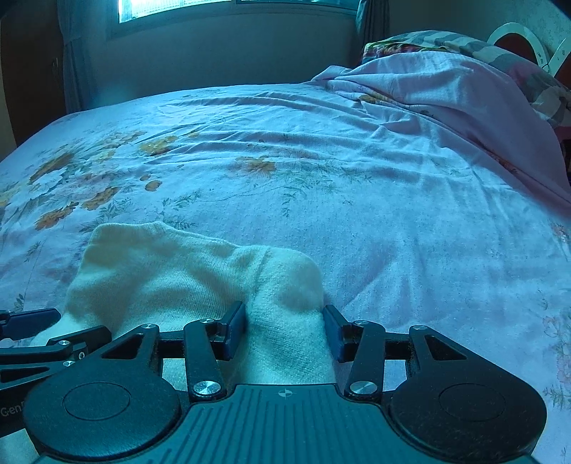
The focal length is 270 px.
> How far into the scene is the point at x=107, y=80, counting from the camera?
Approximately 122.2 centimeters.
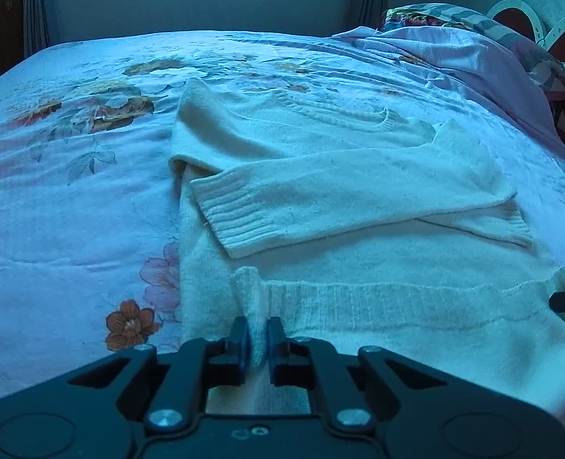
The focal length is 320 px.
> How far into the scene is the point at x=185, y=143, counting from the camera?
Approximately 27.7 centimeters.
